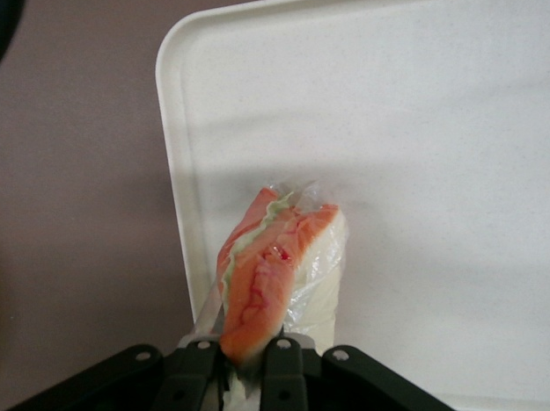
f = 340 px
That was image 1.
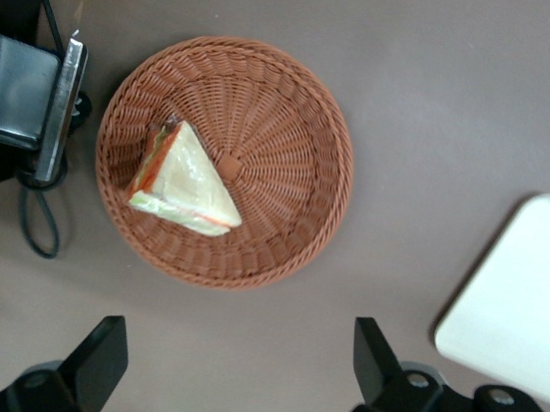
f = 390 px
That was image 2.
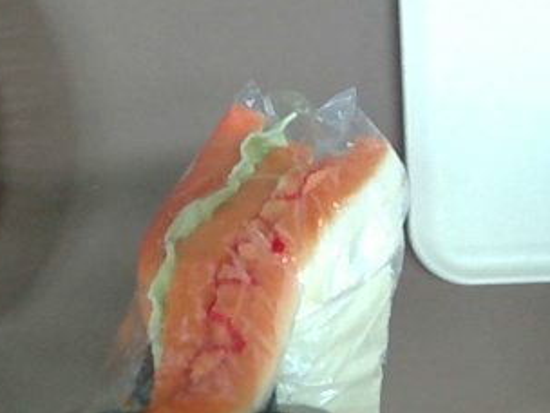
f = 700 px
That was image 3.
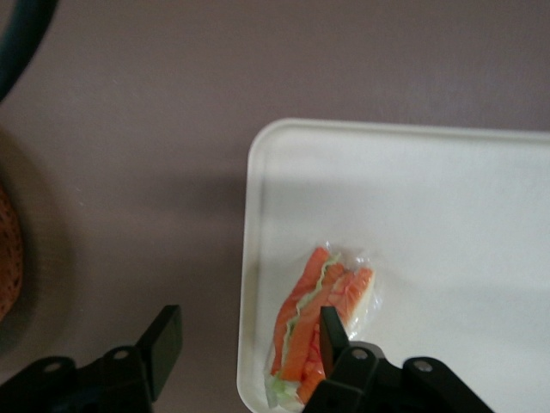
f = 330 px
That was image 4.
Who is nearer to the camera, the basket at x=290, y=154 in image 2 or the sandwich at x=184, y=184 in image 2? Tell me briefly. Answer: The sandwich is in front.
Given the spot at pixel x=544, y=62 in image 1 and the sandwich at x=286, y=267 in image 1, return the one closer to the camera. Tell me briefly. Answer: The closer one is the sandwich at x=286, y=267 in image 1.
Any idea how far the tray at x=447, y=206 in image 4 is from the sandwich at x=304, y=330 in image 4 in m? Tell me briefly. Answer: About 0.141 metres apart.
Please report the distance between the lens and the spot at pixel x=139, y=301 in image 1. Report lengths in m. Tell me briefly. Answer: That's 0.263 metres.
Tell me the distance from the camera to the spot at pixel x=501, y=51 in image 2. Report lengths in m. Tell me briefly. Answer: The depth is 0.456 metres.
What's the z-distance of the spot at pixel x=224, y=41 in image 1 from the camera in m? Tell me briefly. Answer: 0.203 metres, roughly.
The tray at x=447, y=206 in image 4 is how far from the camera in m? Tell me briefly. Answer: Depth: 0.249 metres.
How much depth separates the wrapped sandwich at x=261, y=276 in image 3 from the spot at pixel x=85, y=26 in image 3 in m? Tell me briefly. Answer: 0.250 metres.
